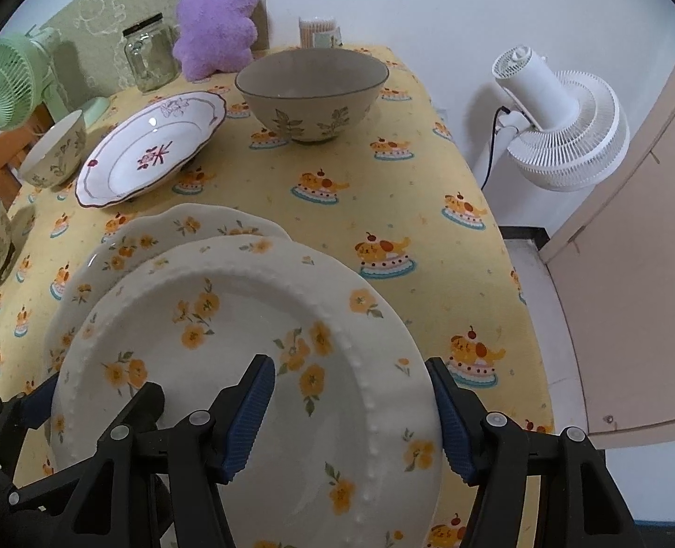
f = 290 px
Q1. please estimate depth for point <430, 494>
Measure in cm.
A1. 7.1 centimetres

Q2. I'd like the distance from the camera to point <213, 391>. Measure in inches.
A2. 5.0 inches

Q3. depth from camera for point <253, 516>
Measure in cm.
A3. 9.3 centimetres

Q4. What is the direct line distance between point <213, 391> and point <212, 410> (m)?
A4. 0.059 metres

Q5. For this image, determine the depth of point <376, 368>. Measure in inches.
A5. 3.9 inches

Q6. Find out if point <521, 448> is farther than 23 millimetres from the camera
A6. yes

